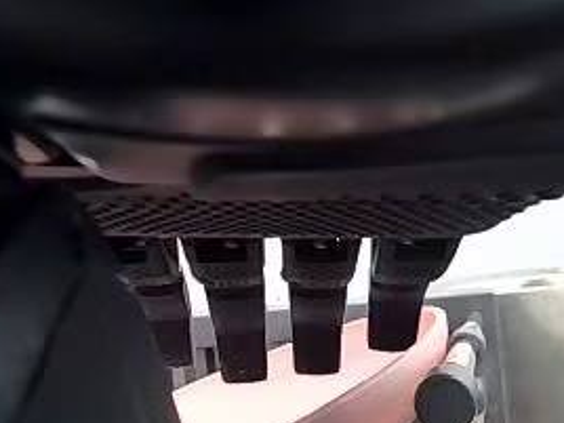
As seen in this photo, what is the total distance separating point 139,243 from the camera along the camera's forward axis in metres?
0.095

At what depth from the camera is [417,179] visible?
6.7cm

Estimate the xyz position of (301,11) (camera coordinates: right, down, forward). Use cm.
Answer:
(0.2, -1.7, 5.5)

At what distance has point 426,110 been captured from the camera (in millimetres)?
60

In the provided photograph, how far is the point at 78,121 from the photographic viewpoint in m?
0.060

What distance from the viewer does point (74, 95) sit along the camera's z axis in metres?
0.059

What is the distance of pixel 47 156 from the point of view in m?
0.063

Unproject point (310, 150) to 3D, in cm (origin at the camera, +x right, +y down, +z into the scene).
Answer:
(0.3, -0.6, 6.3)

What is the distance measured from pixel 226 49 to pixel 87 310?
2.7 cm

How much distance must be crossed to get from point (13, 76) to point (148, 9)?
1.3 cm

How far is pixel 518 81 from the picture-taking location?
5.8cm

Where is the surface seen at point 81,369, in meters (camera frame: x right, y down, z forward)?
(-0.018, 0.014, 0.058)

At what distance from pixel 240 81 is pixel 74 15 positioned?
15 mm

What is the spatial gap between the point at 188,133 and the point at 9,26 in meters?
0.017

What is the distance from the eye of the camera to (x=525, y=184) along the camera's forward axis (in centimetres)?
6.8

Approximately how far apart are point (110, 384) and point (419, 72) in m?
0.041

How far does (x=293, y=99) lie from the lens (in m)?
0.059
